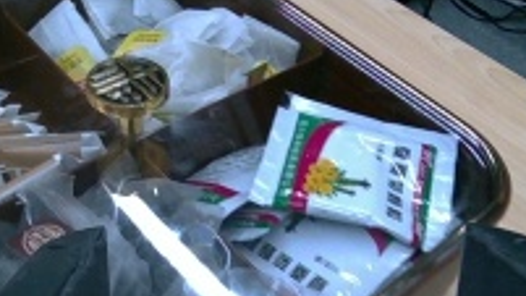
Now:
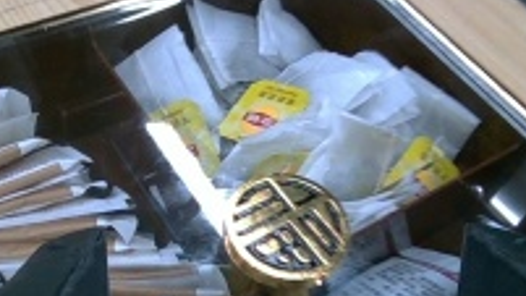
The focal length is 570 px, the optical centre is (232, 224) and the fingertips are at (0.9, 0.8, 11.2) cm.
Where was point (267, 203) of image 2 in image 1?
[115, 73]
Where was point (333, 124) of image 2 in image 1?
[183, 48]
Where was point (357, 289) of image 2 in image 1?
[216, 165]
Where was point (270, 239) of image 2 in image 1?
[116, 90]
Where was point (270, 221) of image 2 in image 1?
[116, 81]
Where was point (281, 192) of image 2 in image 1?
[125, 67]
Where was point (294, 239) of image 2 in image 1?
[132, 89]
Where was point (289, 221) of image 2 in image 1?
[129, 81]
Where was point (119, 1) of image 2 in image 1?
out of view
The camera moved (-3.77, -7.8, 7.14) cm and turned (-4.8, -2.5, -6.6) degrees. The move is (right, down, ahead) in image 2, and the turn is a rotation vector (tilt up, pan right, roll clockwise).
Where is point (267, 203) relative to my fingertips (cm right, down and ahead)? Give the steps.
In image 1: (115, 73)
Lens distortion: small
Corrected for the turn = (115, 73) rotated by (4.8, 2.5, 6.6) degrees = (159, 11)
Shift in y = 11 - 203 = -192 px
Pixels from centre = 11 - 224 = -213 px
Depth = (focal length · move down - pixels from centre · move ahead) / shift = (570 · (-7.8) - (-213) · 7.14) / (-192) = (-4446 - (-1520.82)) / (-192) = -2925.18 / (-192) = 15.2 cm
Right of the camera = (x - centre x) · depth / focal length = (267 - 232) · 15.2 / 570 = 0.9 cm
Down from the camera = (y - centre y) · depth / focal length = (203 - 224) · 15.2 / 570 = -0.6 cm
From the fingertips = (right, down, depth) - fingertips = (0.9, -0.6, 15.2) - (0.9, 0.8, 11.2) = (0.0, -1.4, 4.0) cm
Between the fingers? no
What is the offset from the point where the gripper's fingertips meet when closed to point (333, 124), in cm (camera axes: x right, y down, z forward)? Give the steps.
In image 1: (183, 48)
Lens distortion: small
Corrected for the turn = (183, 48) rotated by (4.8, 2.5, 6.6) degrees = (231, -9)
Shift in y = -9 - 124 = -133 px
Pixels from centre = -9 - 224 = -233 px
Depth = (focal length · move down - pixels from centre · move ahead) / shift = (570 · (-7.8) - (-233) · 7.14) / (-133) = (-4446 - (-1663.62)) / (-133) = -2782.38 / (-133) = 20.9 cm
Right of the camera = (x - centre x) · depth / focal length = (333 - 232) · 20.9 / 570 = 3.7 cm
Down from the camera = (y - centre y) · depth / focal length = (124 - 224) · 20.9 / 570 = -3.7 cm
From the fingertips = (right, down, depth) - fingertips = (3.7, -3.7, 20.9) - (0.9, 0.8, 11.2) = (2.8, -4.5, 9.7) cm
Between the fingers? no
